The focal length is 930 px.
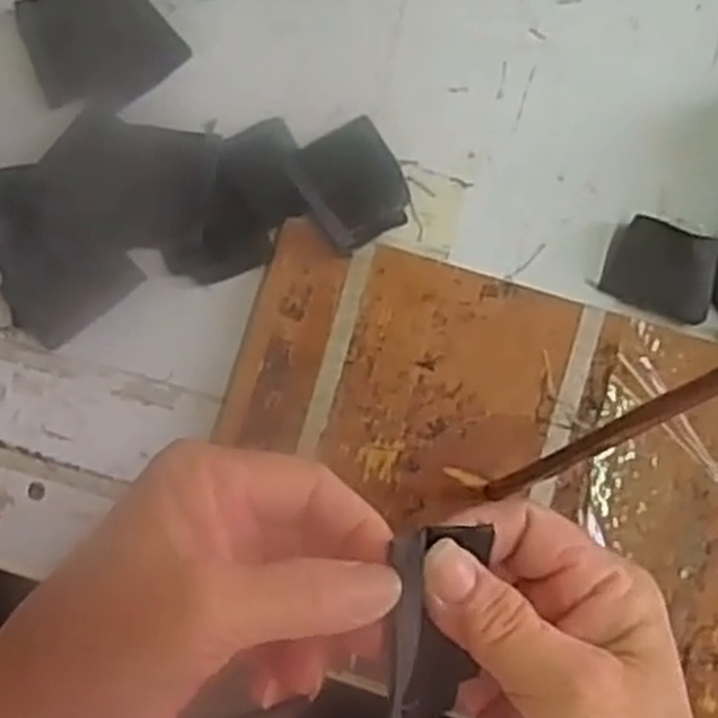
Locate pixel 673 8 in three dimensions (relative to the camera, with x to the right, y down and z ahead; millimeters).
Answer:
(142, -160, 460)

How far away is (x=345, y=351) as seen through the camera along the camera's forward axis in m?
0.405

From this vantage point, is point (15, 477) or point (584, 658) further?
point (15, 477)

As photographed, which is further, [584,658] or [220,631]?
[584,658]

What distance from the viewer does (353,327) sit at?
407 millimetres

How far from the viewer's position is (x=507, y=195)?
1.433 ft

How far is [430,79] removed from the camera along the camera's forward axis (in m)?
0.445

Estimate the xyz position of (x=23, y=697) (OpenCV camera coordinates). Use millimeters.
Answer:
(-85, 85, 222)

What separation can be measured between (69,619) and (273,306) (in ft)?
0.678

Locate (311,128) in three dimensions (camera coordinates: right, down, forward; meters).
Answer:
(-0.023, -0.104, 0.434)

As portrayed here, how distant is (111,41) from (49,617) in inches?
11.83

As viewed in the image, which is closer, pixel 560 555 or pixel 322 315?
pixel 560 555

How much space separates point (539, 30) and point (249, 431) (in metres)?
0.230

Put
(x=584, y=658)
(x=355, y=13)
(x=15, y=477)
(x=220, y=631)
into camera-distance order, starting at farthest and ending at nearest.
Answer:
1. (x=355, y=13)
2. (x=15, y=477)
3. (x=584, y=658)
4. (x=220, y=631)

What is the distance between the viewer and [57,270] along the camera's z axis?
413 millimetres

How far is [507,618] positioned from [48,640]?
0.123m

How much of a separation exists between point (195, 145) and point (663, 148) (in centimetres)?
21.2

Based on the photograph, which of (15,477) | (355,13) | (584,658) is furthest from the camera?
(355,13)

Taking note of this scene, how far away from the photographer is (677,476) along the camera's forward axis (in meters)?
0.405

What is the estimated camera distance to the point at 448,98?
444mm

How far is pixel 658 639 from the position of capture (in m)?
0.265

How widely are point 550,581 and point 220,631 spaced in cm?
10.4

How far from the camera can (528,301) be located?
415mm
